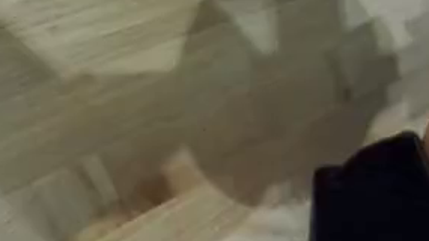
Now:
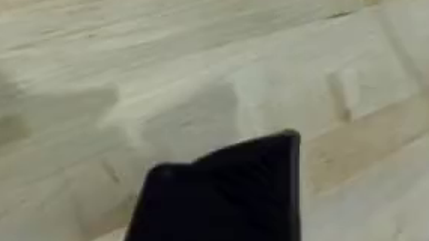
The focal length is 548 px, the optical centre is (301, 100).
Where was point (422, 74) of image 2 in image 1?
[428, 43]
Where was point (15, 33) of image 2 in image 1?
out of view
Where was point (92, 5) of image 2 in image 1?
out of view
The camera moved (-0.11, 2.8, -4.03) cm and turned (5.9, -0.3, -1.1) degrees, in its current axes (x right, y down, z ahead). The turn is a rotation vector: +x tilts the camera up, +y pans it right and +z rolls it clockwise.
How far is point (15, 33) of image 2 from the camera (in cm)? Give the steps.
Match in image 1: out of view, so can't triangulate
Depth ≈ 30.1 cm
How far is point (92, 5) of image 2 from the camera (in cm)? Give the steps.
Match in image 1: out of view, so can't triangulate
Depth ≈ 32.8 cm
